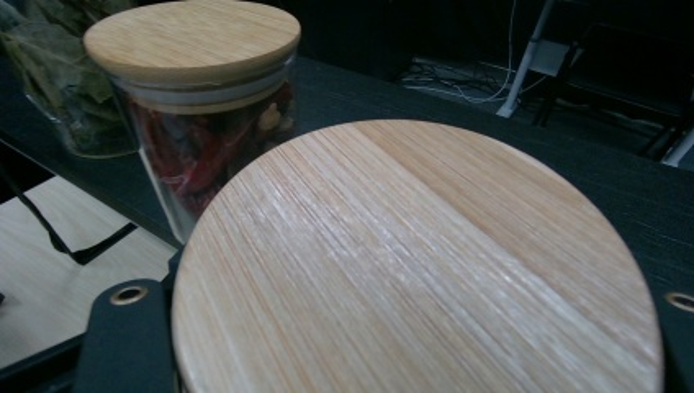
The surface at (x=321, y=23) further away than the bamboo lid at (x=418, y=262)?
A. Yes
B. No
A. Yes
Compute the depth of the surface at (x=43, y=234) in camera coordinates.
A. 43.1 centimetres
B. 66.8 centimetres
A. 43.1 centimetres
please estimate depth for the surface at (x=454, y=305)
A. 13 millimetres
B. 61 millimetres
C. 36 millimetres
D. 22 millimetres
B. 61 millimetres
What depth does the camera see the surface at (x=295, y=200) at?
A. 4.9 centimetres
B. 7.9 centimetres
B. 7.9 centimetres
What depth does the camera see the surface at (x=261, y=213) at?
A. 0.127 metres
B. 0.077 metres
B. 0.077 metres
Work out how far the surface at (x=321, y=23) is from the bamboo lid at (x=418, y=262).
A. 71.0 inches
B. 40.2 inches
A. 71.0 inches
